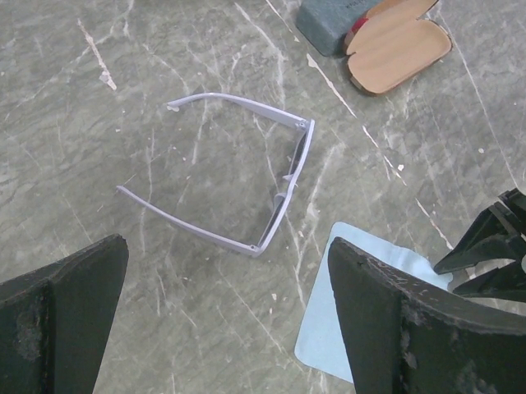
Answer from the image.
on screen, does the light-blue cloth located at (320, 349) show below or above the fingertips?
below
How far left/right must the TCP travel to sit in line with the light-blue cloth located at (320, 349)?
7.8 cm to the right
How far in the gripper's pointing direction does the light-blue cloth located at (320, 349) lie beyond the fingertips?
~1.7 cm
